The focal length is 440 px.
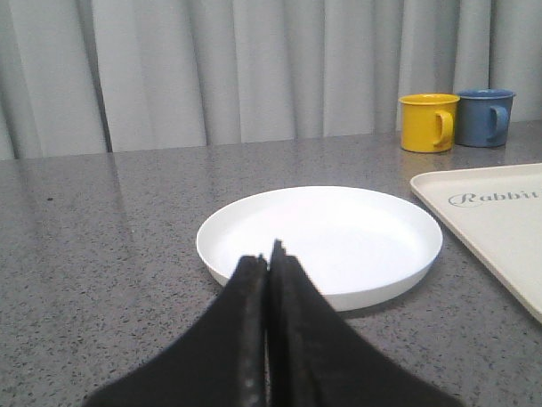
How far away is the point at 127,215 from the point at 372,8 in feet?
1.56

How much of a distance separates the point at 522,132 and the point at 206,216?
506 millimetres

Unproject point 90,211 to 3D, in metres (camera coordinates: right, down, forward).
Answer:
(-0.192, 0.008, 0.466)

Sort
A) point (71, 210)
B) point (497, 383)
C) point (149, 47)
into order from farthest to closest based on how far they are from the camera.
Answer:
point (149, 47)
point (71, 210)
point (497, 383)

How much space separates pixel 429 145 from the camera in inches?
22.88

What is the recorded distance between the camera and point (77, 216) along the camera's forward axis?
455 millimetres

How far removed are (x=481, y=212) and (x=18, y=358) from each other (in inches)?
14.40

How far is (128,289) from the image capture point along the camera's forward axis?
315 millimetres

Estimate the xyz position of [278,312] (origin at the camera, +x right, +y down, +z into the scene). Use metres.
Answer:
(0.002, 0.024, 0.097)

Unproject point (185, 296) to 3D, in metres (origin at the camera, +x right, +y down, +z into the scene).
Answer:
(-0.059, 0.063, 0.302)

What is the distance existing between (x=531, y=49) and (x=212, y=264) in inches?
25.33

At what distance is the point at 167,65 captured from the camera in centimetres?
65.0

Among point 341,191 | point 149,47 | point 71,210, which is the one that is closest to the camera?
point 341,191

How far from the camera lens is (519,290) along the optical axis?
26.4 cm

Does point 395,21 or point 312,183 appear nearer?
point 312,183

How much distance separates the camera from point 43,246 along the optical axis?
1.290ft

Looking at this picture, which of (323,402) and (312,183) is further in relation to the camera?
(312,183)

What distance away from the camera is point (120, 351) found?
25.4cm

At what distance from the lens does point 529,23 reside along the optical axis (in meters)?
0.67

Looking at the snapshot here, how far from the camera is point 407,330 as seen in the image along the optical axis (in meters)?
0.25

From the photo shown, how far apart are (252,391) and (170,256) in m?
0.31

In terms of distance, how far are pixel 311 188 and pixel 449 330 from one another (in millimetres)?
209

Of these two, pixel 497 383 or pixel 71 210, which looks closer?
pixel 497 383
